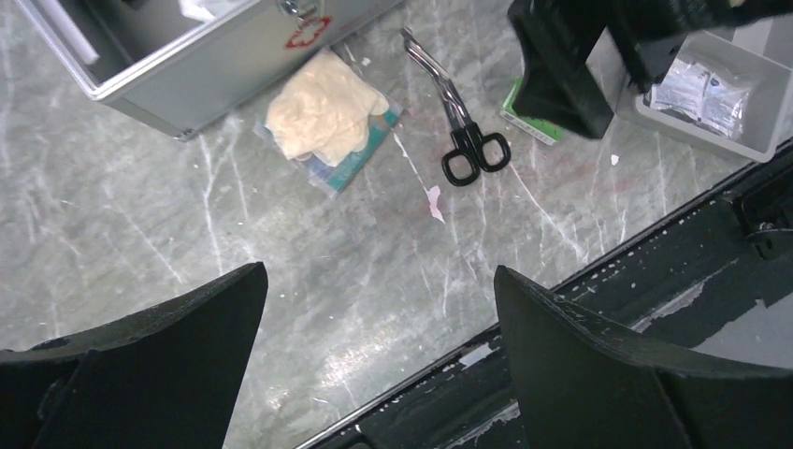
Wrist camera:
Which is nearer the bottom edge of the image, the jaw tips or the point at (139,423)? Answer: The point at (139,423) is nearer the bottom of the image than the jaw tips.
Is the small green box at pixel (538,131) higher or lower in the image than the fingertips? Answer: In the image, the small green box at pixel (538,131) appears higher than the fingertips.
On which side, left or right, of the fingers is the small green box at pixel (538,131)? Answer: Right, no doubt.
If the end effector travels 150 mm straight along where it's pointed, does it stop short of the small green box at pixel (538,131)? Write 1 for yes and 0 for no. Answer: 1
